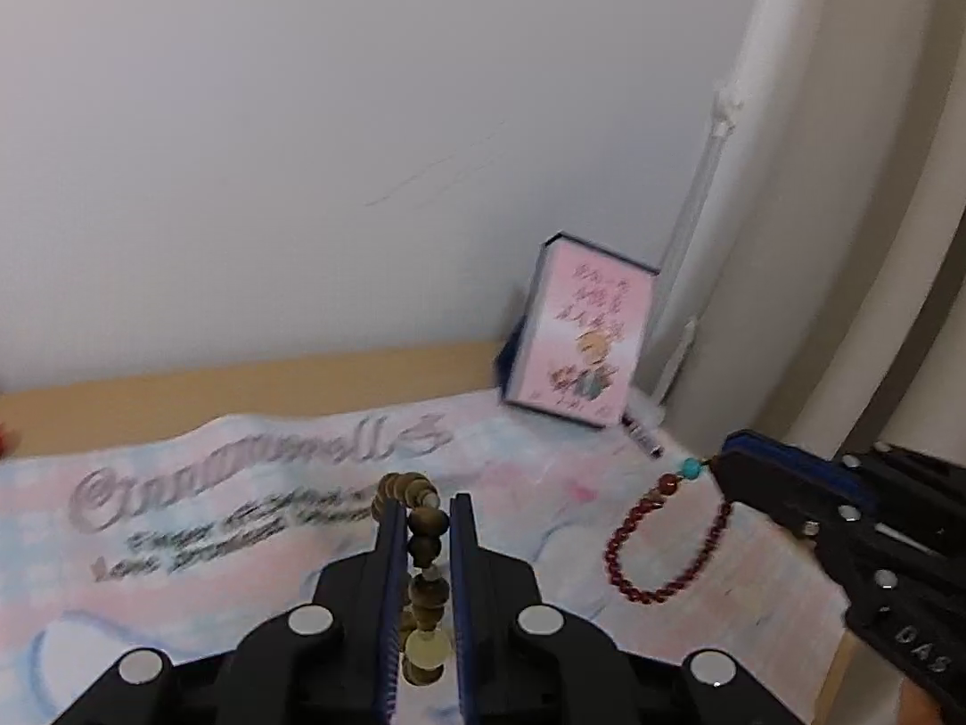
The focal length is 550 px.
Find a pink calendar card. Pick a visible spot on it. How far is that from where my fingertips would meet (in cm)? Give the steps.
Where the fingertips would meet: pixel (433, 528), depth: about 13.1 cm
Pink calendar card: pixel (587, 307), depth: about 46.6 cm
Ahead = object depth - fingertip depth = 46.6 - 13.1 = 33.5 cm
Right of the fingertips: about 13.5 cm
Down from the fingertips: about -10.3 cm
Straight-line distance = sqrt(ahead^2 + right^2 + down^2) = sqrt(33.5^2 + 13.5^2 + (-10.3)^2) = 37.6 cm
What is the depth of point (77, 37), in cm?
22.6
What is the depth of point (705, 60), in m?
0.563
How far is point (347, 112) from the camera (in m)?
0.370
